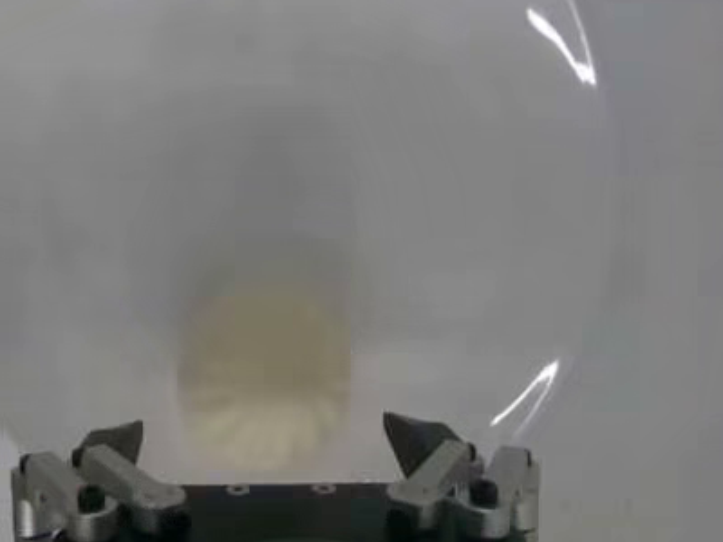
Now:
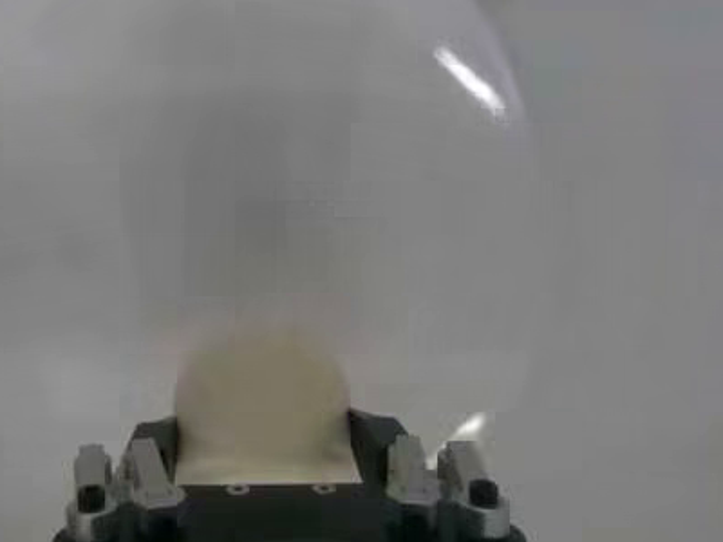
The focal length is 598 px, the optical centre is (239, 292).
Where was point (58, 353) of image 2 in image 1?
[132, 298]
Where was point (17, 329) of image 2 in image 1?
[95, 272]
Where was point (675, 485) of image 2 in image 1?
out of view
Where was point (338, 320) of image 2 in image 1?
[403, 285]
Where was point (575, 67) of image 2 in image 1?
[650, 48]
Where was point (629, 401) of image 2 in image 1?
[683, 388]
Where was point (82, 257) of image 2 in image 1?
[161, 205]
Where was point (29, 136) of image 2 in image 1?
[119, 83]
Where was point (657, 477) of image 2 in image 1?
[705, 467]
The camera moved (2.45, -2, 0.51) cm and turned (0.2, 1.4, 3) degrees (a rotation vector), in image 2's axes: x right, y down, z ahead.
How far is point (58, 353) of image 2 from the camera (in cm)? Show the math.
Match in image 1: (132, 298)
Lens distortion: small
Without the rotation = (132, 298) rotated by (-0.2, -1.4, -3) degrees = (117, 306)
Parallax in x = 117 - 58 = 59 px
Pixels from centre = 117 - 239 = -122 px
Depth = (focal length * move right - pixels from centre * move ahead) / parallax = (598 * 2.45 - (-122) * 0.51) / 59 = (1465.1 - (-62.22)) / 59 = 1527.32 / 59 = 25.9 cm
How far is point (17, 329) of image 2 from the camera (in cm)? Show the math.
Match in image 1: (95, 272)
Lens distortion: small
Without the rotation = (95, 272) rotated by (-0.2, -1.4, -3) degrees = (79, 282)
Parallax in x = 79 - 17 = 62 px
Pixels from centre = 79 - 239 = -160 px
Depth = (focal length * move right - pixels from centre * move ahead) / parallax = (598 * 2.45 - (-160) * 0.51) / 62 = (1465.1 - (-81.6)) / 62 = 1546.7 / 62 = 24.9 cm
